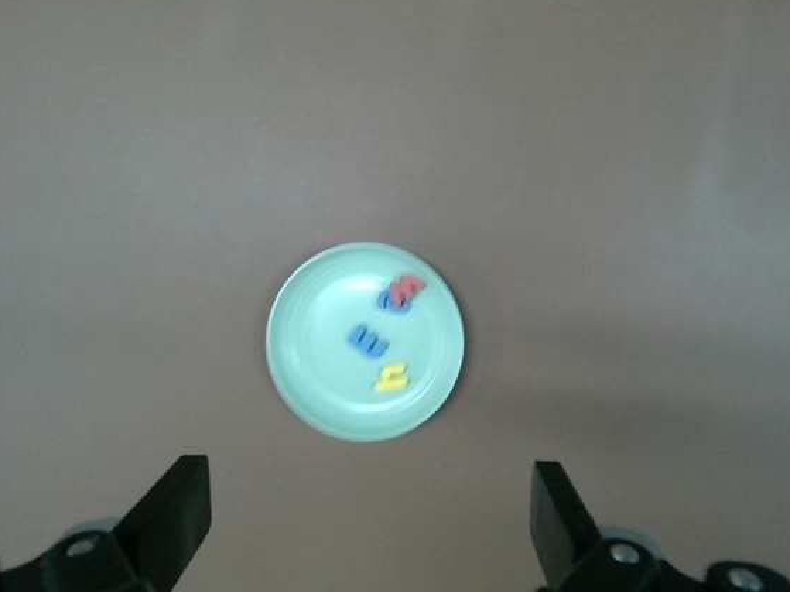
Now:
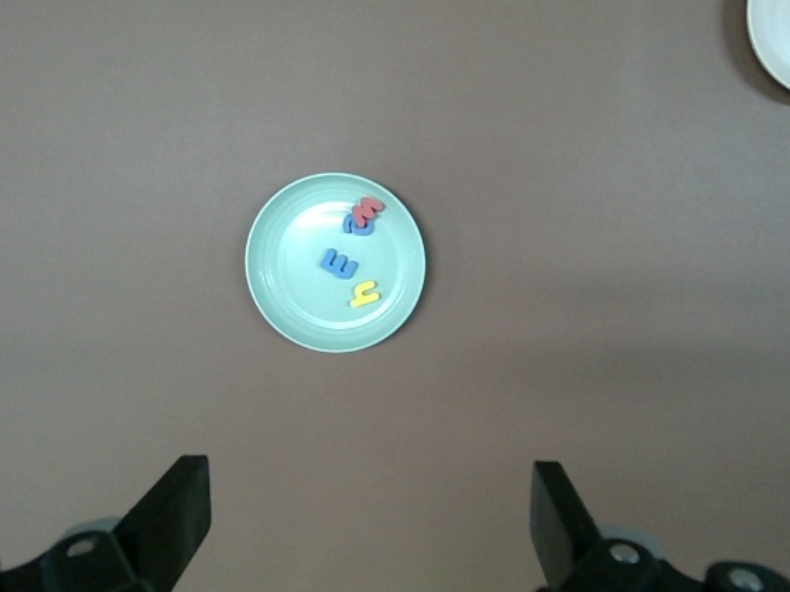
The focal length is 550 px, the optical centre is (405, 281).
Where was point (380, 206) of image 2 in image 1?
[421, 285]
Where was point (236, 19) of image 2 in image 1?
[291, 71]
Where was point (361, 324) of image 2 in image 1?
[384, 409]
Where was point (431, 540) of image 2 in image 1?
out of view
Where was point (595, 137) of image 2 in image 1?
[663, 236]
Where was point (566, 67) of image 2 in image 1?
[637, 157]
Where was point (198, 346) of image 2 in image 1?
[205, 411]
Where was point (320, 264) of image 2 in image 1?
[347, 340]
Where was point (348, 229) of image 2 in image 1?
[382, 305]
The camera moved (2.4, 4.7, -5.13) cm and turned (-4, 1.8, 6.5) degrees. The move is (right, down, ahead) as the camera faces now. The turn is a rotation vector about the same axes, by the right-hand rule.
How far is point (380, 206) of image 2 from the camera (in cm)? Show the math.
Match in image 1: (421, 285)
Lens distortion: small
Corrected for the turn = (421, 285) rotated by (4, -1.8, -6.5) degrees = (402, 246)
Shift in y = 246 - 206 = 40 px
Pixels from centre = 246 - 281 = -35 px
Depth = (focal length * move down - pixels from centre * move ahead) / shift = (550 * 4.7 - (-35) * (-5.13)) / 40 = (2585 - 179.55) / 40 = 2405.45 / 40 = 60.1 cm
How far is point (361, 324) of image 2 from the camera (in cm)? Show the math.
Match in image 1: (384, 409)
Lens distortion: small
Corrected for the turn = (384, 409) rotated by (4, -1.8, -6.5) degrees = (379, 372)
Shift in y = 372 - 324 = 48 px
Pixels from centre = 372 - 281 = 91 px
Depth = (focal length * move down - pixels from centre * move ahead) / shift = (550 * 4.7 - 91 * (-5.13)) / 48 = (2585 - (-466.83)) / 48 = 3051.83 / 48 = 63.6 cm
